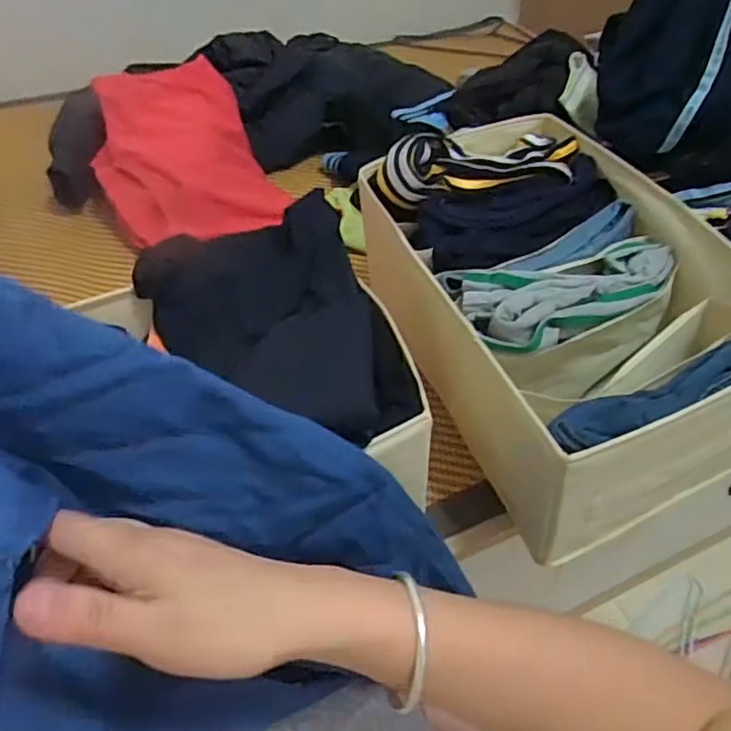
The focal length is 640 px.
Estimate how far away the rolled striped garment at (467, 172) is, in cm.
69.3
